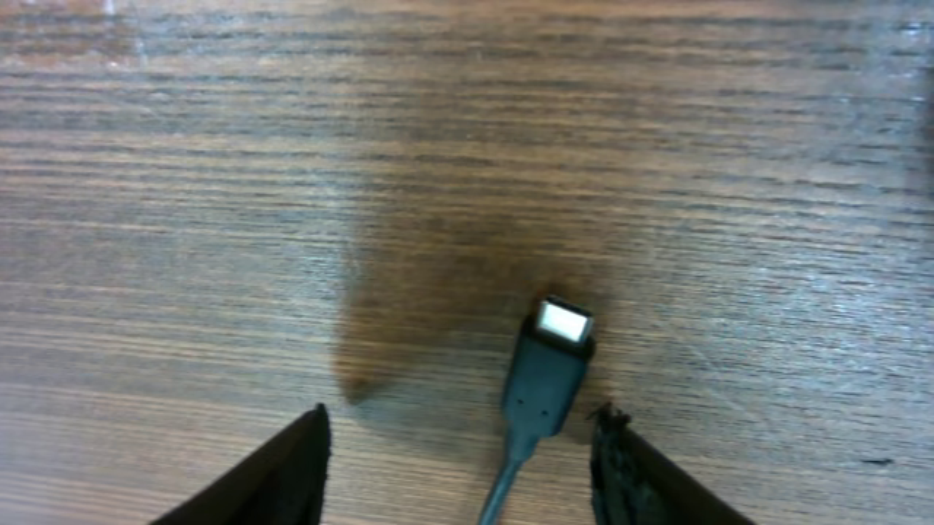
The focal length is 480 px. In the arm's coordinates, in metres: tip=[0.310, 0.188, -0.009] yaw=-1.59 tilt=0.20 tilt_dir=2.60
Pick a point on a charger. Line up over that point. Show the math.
Charger: pixel (556, 347)
Going straight down, the gripper lands at: (464, 412)
Gap right in the picture ≈ 0.016 m
Gap up in the picture ≈ 0.025 m
Picture right, in the arm's axes = (cos(yaw), sin(yaw)) = (cos(-1.59), sin(-1.59)) = (-0.019, -1.000)
Picture up, in the arm's axes = (-sin(yaw), cos(yaw)) = (1.000, -0.019)
Move = gap right × picture right + gap up × picture up = 0.016 × (-0.019, -1.000) + 0.025 × (1.000, -0.019) = (0.025, -0.016) m
Goal = tip + move = (0.310, 0.188) + (0.025, -0.016) = (0.335, 0.172) m
Length of the move = √(0.025² + (-0.016)²) = 0.030 m
Lined up before moving (within 0.02 m)? 0.030 ≥ 0.02, so no
